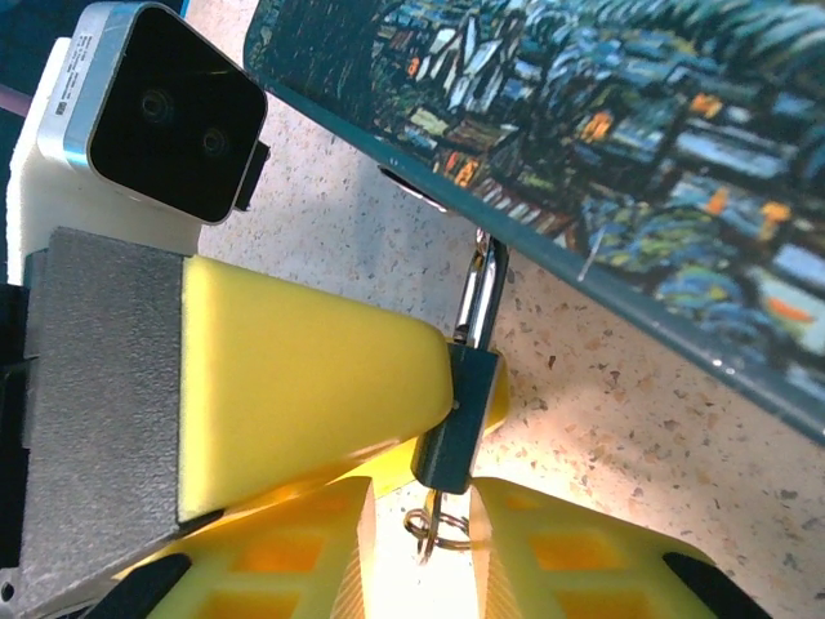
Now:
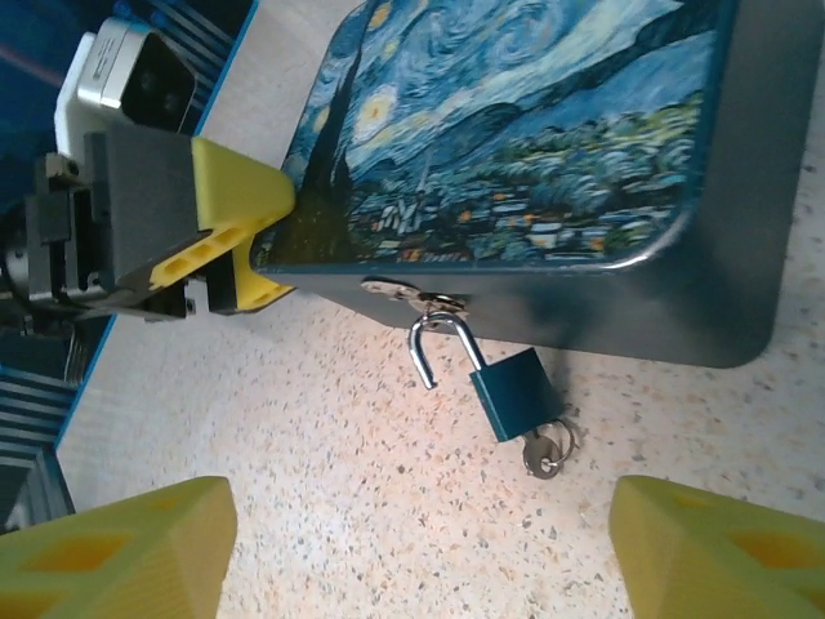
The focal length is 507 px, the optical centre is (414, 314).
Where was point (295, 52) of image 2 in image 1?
out of view
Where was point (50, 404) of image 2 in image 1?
hidden
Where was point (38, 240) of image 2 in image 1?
out of view
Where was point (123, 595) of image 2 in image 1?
on the gripper
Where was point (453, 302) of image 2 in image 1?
moved
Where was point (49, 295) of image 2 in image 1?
out of view
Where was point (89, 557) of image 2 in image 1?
on the gripper
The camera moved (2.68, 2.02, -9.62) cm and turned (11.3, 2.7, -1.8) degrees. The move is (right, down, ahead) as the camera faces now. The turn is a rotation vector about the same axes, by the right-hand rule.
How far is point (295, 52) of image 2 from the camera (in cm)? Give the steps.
Match in image 1: out of view, so can't triangulate
Depth by eye ≈ 50.3 cm
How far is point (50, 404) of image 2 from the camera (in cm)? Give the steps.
Match in image 1: hidden, so can't triangulate
Depth by eye ≈ 66.2 cm
